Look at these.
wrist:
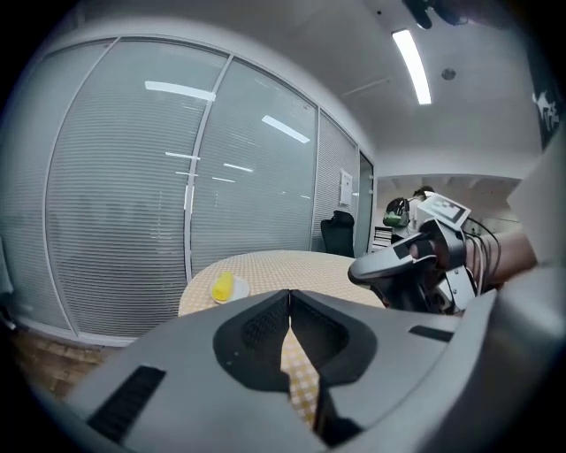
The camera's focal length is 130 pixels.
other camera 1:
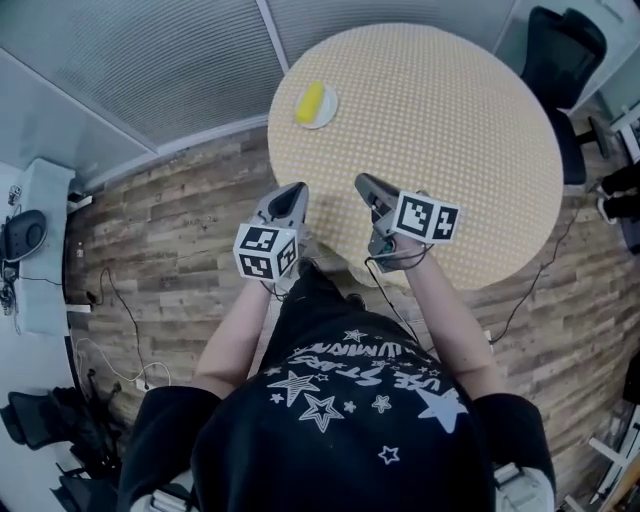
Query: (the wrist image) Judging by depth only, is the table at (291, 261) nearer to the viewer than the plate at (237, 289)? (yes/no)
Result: No
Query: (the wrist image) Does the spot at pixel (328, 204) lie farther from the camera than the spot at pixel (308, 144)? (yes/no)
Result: Yes
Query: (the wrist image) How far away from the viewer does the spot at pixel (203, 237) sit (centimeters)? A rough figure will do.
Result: I'd estimate 77 centimeters.
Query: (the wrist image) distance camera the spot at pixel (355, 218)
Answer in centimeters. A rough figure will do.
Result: About 193 centimeters.
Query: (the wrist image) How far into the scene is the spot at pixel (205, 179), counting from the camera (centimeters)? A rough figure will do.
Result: Roughly 74 centimeters from the viewpoint.
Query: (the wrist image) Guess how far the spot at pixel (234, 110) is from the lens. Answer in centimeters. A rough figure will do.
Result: Looks like 76 centimeters.
